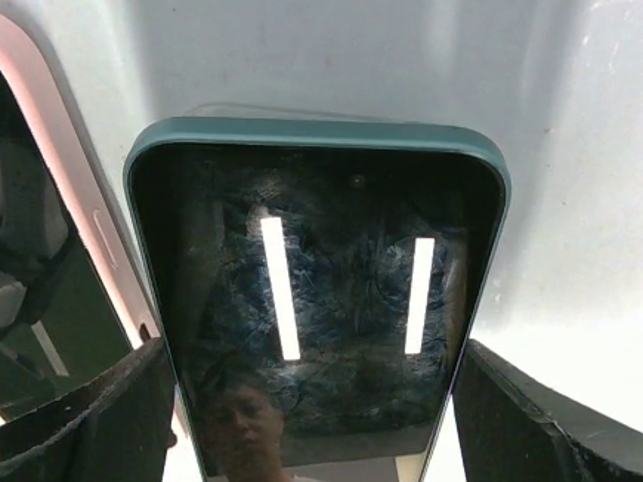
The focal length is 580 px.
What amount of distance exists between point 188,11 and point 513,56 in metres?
0.064

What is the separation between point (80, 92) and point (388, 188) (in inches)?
2.89

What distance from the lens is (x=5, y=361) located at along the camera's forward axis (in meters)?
0.184

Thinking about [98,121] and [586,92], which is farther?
[98,121]

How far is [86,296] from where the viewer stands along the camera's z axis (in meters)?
0.158

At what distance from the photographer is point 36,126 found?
0.416 feet

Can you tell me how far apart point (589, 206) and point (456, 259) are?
0.035 meters

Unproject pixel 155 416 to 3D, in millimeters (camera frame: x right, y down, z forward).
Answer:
(-36, 38, 124)

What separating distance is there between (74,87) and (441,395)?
0.114 m

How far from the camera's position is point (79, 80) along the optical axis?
0.130 metres

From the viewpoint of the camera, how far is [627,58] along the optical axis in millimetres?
110

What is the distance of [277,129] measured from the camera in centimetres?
11.1

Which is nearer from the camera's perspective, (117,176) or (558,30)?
(558,30)

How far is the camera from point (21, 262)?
15.4cm

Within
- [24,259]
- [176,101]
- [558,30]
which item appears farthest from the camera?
[24,259]

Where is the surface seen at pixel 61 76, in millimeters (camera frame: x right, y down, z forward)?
(-57, -36, 130)

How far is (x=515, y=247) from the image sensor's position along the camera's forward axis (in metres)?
0.139

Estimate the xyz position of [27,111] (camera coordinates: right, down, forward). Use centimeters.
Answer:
(-6.3, -2.7, 12.4)

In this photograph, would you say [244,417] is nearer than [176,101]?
No

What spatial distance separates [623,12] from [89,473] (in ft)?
0.394

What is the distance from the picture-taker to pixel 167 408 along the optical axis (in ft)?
0.439

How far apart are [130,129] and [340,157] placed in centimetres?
5.6

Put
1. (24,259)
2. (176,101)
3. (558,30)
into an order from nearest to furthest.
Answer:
(558,30)
(176,101)
(24,259)
